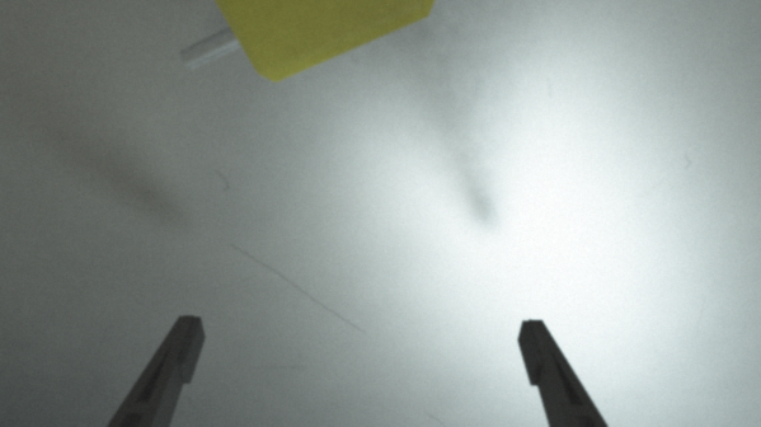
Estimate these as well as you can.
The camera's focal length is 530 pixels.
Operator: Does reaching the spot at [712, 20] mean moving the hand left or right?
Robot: Right.
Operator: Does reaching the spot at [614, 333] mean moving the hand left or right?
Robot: Right.
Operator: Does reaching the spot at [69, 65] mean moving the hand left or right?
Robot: Left.
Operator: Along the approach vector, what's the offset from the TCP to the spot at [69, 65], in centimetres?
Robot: 2.7 cm.
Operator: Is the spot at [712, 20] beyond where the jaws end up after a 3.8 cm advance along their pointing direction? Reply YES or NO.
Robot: NO.
